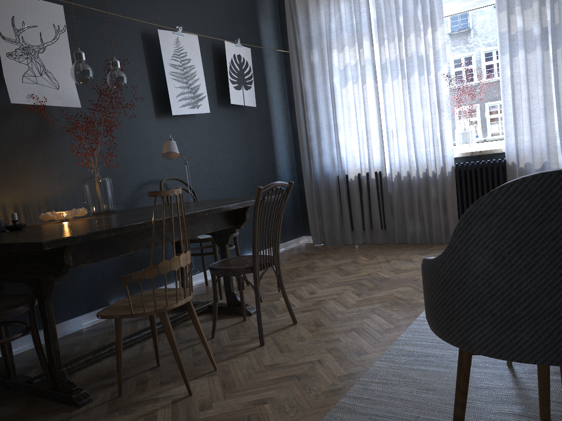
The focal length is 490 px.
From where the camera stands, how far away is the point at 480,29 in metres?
4.56

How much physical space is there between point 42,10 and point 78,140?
2.62ft

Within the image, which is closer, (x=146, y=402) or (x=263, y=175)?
(x=146, y=402)

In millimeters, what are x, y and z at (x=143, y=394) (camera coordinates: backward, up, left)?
(-2058, -748, 581)

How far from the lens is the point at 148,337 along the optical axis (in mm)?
2826

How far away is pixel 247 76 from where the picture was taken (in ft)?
15.4

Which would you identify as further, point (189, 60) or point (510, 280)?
point (189, 60)

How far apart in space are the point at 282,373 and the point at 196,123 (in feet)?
8.80

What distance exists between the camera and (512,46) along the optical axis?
160 inches

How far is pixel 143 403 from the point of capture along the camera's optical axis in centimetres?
198

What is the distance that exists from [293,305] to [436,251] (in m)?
1.77

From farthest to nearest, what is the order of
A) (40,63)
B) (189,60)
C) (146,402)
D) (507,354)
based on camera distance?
(189,60) → (40,63) → (146,402) → (507,354)

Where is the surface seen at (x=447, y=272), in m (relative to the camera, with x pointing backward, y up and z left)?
(-1.27, -0.14, -0.44)

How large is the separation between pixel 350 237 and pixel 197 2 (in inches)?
107

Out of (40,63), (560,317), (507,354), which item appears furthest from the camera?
(40,63)

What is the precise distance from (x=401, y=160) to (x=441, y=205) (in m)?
0.58

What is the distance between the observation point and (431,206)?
15.1 feet

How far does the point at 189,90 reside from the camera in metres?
4.03

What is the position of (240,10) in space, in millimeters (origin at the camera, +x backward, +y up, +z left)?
(-4825, 2060, 405)

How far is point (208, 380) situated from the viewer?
213cm

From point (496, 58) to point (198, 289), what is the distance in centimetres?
342

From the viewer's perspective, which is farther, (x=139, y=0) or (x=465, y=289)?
(x=139, y=0)

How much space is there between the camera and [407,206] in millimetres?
4743
